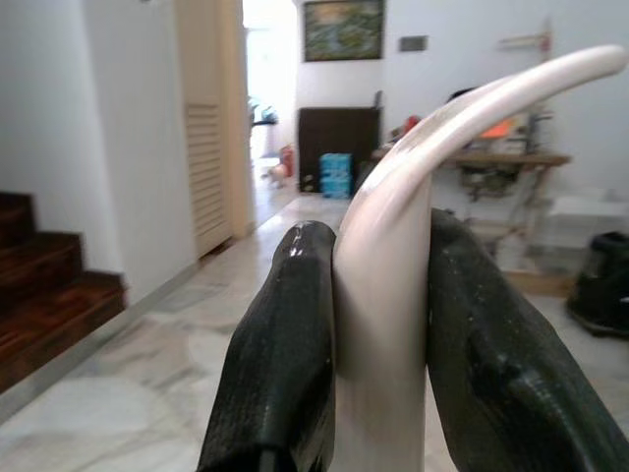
| measured depth of the surface at [343, 256] | 7 cm |
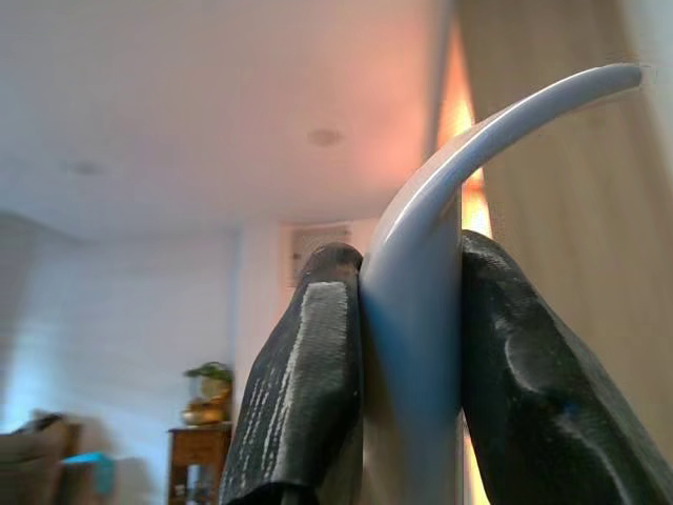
| measured depth of the dustpan handle @ [421, 264] | 7 cm |
